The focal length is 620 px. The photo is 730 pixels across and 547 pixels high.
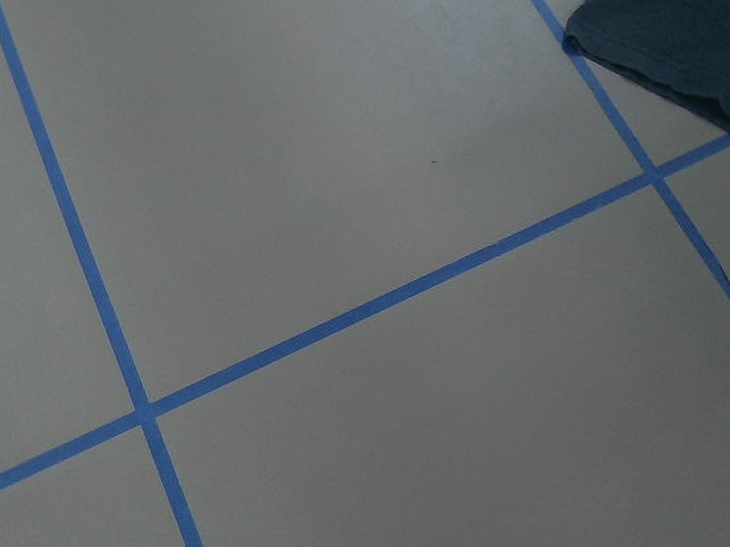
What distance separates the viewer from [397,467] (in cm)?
40.4

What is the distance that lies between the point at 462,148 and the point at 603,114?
11.4cm

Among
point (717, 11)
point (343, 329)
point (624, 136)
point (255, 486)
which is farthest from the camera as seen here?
point (717, 11)

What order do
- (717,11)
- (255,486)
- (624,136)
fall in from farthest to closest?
(717,11) → (624,136) → (255,486)

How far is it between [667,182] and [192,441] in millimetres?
387

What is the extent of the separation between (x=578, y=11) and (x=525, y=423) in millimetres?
328

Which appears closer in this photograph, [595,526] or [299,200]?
[595,526]

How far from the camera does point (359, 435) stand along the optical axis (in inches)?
16.08

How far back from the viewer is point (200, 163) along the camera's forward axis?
17.94 inches

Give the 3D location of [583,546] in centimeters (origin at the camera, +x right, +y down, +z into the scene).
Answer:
(13.8, 17.3, 39.5)

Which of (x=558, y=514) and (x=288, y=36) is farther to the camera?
(x=288, y=36)

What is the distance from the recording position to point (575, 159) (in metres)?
0.466

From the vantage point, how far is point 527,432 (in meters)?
0.413

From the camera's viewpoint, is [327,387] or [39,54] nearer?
[327,387]

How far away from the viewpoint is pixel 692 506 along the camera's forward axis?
0.404 m

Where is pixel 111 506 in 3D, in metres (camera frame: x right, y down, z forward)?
(-0.162, 0.150, 0.392)

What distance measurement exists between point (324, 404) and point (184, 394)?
0.095m

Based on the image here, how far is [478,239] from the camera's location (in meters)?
0.447

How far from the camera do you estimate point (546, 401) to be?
0.418m

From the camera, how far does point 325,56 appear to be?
0.482 metres

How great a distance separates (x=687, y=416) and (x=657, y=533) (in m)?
0.078

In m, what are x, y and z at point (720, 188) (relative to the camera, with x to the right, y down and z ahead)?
(0.264, -0.063, 0.463)

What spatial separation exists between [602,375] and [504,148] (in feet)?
0.585
